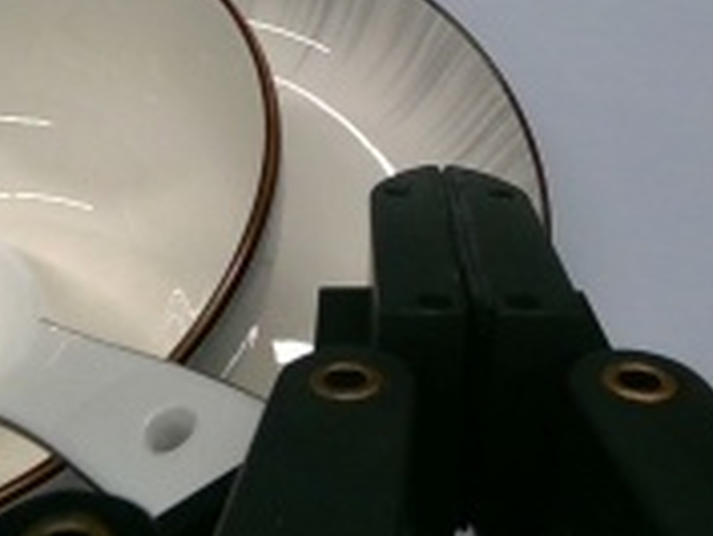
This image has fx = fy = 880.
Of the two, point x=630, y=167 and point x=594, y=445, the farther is point x=630, y=167.
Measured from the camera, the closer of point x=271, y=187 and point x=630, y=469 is point x=630, y=469.
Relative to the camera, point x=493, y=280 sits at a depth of 8.4 cm.
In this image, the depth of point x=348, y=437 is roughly 6.7 cm.
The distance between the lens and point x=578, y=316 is 7.9 cm.
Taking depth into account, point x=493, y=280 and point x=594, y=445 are 2.2 cm apart.
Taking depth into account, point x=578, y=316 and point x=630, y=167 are 15.7 cm apart.
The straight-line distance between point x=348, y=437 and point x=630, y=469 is 2.0 cm.
